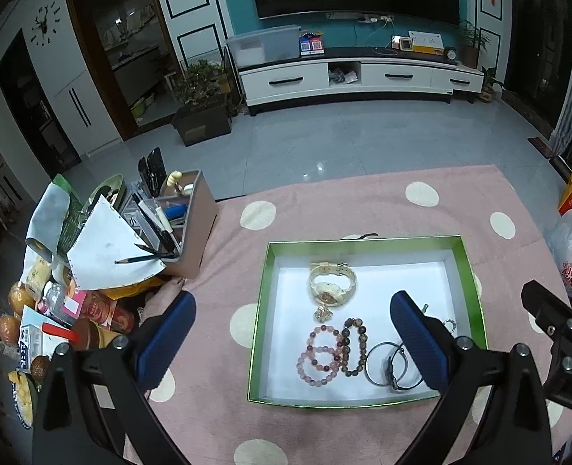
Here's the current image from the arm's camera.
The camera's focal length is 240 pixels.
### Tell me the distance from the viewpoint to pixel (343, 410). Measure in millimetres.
The depth is 238 millimetres.

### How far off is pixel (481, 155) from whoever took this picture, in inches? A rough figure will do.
Pixel (481, 155) sits about 42 inches away.

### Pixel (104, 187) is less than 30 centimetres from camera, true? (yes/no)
No.

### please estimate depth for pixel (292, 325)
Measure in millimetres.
Looks like 319 millimetres.

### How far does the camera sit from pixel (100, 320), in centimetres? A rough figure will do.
Looks like 28 centimetres.

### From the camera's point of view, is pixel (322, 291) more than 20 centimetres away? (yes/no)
Yes.

